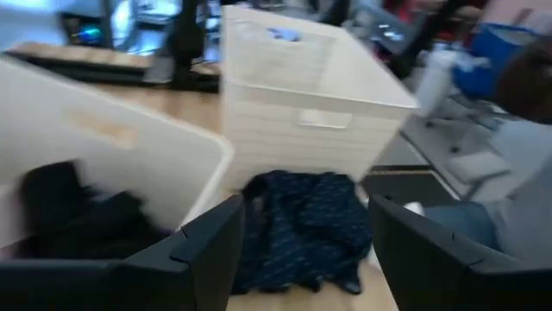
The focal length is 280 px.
dist pixel (207, 112) to pixel (284, 212)? Measure in centimeters. Digits only. -> 35.8
Who's farther from the camera here, pixel (375, 264) or pixel (486, 122)? -> pixel (486, 122)
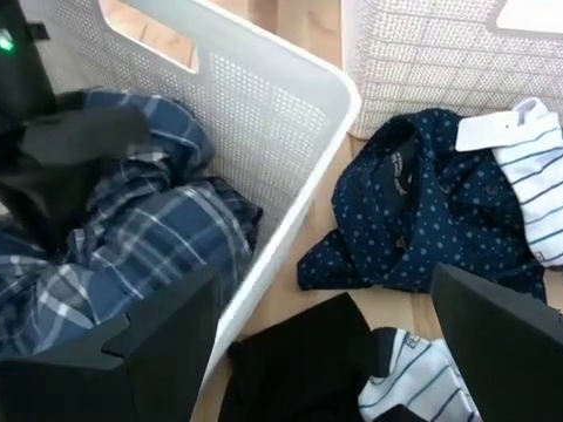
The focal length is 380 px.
dist pixel (338, 240) to pixel (557, 222)? Measure in centimeters. Digits only. -> 21.0
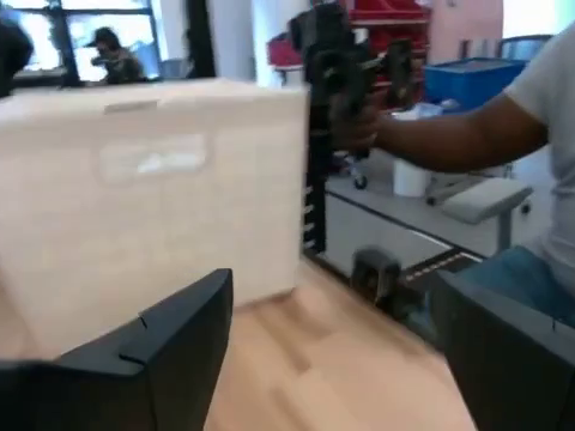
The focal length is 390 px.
dist pixel (197, 184) to pixel (387, 296)? Measure in centimeters. Digits only. -> 22.3
